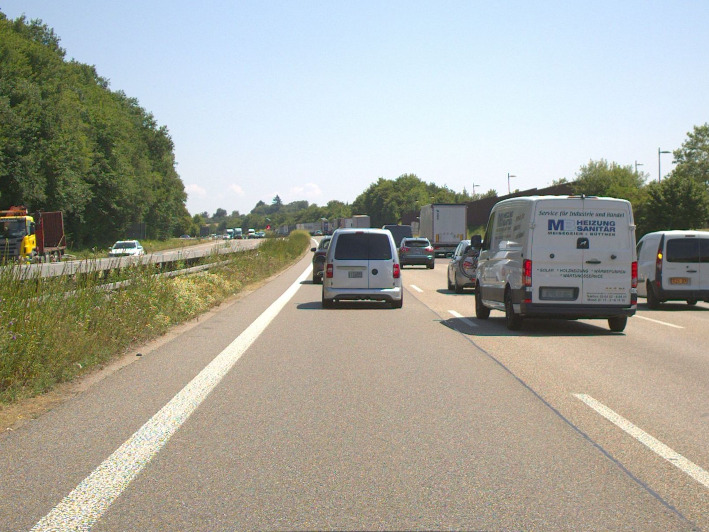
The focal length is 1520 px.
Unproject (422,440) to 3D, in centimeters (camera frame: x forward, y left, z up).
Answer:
(1181, -52, -135)

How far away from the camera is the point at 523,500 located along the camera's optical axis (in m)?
9.11

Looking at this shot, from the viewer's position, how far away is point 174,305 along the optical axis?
2541 centimetres

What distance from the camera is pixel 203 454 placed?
10.9 m

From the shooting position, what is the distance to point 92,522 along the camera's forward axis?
27.2ft

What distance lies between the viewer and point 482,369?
18049 mm

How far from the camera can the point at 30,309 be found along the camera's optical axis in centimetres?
1632

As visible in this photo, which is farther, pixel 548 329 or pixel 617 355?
pixel 548 329

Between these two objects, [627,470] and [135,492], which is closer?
[135,492]

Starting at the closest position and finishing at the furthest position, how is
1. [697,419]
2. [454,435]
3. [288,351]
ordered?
[454,435] → [697,419] → [288,351]

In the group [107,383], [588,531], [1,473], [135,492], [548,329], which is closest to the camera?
[588,531]

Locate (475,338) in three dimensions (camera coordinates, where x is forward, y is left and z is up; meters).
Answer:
(23.95, -1.92, -1.14)

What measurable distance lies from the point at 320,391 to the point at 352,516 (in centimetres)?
688

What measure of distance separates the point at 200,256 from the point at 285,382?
74.6 feet

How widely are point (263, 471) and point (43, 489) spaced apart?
1.56 metres

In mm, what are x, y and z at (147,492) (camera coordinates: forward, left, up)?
(9322, 1270, -1377)

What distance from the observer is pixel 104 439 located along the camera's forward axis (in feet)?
38.3

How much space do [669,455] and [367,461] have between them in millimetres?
2305

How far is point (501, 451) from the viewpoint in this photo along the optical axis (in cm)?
1119

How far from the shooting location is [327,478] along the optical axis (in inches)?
387

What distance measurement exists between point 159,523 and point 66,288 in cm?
1111

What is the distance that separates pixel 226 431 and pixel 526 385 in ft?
16.6

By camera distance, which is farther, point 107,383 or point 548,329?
point 548,329
